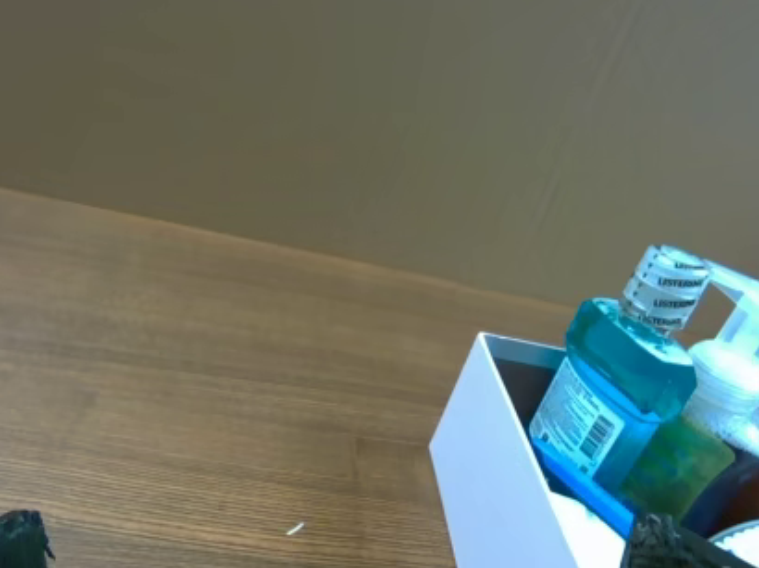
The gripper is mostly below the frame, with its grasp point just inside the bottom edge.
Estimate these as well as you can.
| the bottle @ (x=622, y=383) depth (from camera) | 12.0in. |
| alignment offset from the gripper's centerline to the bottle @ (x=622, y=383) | Right by 5.7in, then down by 3.4in. |
